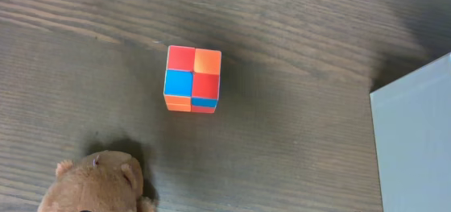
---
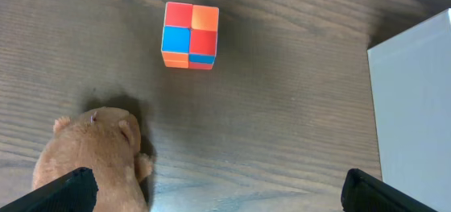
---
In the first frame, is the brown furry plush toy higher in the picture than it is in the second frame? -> no
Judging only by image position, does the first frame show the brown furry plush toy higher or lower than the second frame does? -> lower
